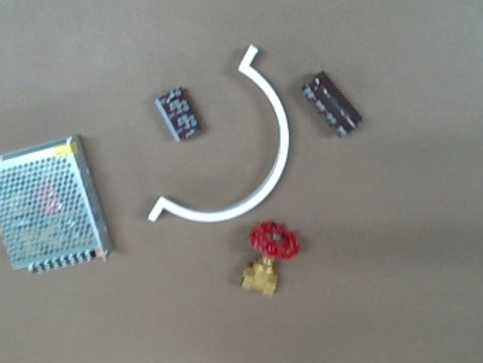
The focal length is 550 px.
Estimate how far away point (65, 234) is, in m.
0.560
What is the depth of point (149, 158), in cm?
56.9
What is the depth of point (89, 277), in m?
0.604
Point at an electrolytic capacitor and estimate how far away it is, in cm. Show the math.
Location: (332, 104)
Opposite edges: (310, 79), (353, 131)
Size in the image = √((353 − 310)² + (131 − 79)²) = 67 px
Real size ≈ 6.5 cm
Distance = focal length × real size ÷ size in the image = 550 × 6.5 ÷ 67 = 53.4 cm
